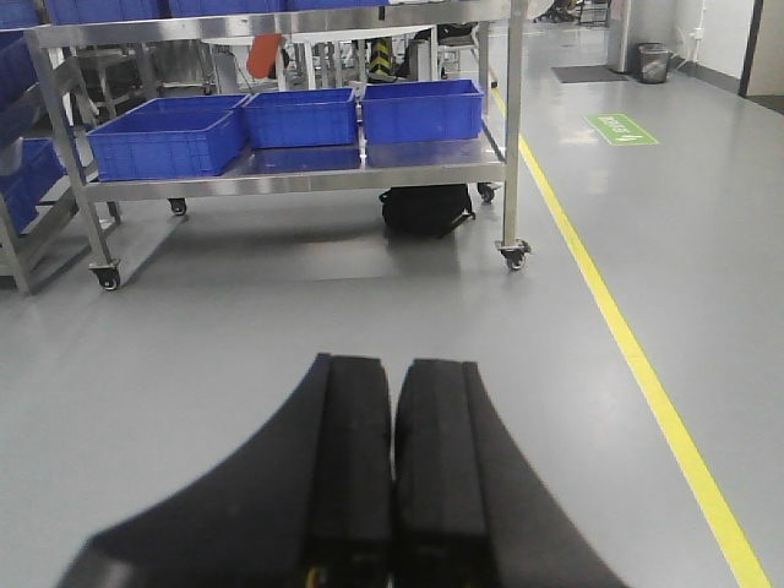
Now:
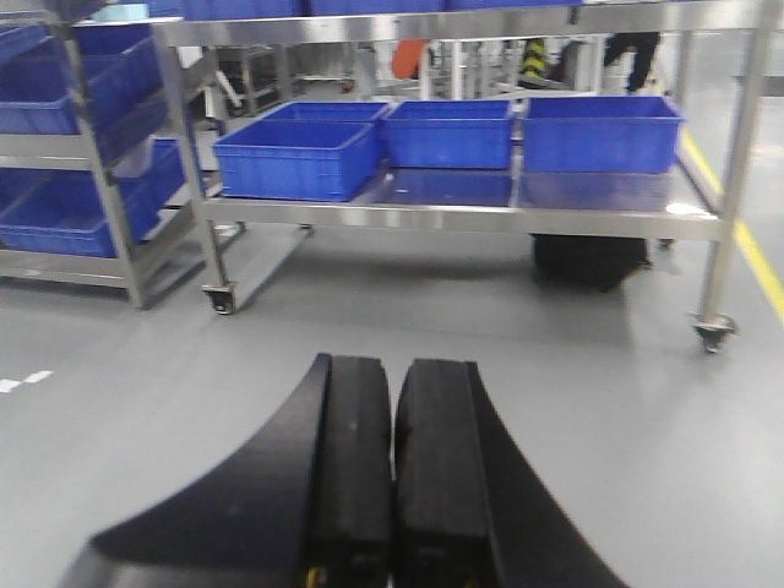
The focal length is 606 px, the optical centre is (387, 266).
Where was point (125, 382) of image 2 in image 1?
[17, 361]
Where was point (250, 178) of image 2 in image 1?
[129, 161]
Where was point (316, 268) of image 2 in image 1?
[197, 249]
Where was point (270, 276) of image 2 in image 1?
[151, 258]
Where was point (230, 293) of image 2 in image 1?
[116, 269]
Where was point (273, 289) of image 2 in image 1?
[157, 269]
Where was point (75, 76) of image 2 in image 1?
out of view
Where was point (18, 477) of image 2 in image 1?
out of view
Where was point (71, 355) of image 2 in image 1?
out of view
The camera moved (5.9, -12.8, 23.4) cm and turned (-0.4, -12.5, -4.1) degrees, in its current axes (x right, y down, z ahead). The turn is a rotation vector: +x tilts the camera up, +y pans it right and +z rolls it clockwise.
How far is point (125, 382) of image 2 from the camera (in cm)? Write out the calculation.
Same point in image 1: (17, 361)
Lens distortion: small
With the camera's turn undone = (17, 361) rotated by (0.4, 12.5, 4.1) degrees = (175, 328)
Parallax in y = 328 − 382 = -54 px
Pixels from centre = 328 − 266 = 62 px
Depth = (focal length × move down − pixels from centre × move ahead) ÷ parallax = (606 × (-12.8) − 62 × 23.4) ÷ (-54) = (-7756.8 − 1450.8) ÷ (-54) = -9207.6 ÷ (-54) = 170.5 cm
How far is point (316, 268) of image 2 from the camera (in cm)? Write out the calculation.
Same point in image 1: (197, 249)
Lens distortion: small
With the camera's turn undone = (197, 249) rotated by (0.4, 12.5, 4.1) degrees = (337, 237)
Parallax in y = 237 − 268 = -31 px
Pixels from centre = 237 − 266 = -29 px
Depth = (focal length × move down − pixels from centre × move ahead) ÷ parallax = (606 × (-12.8) − (-29) × 23.4) ÷ (-31) = (-7756.8 − (-678.6)) ÷ (-31) = -7078.2 ÷ (-31) = 228.3 cm
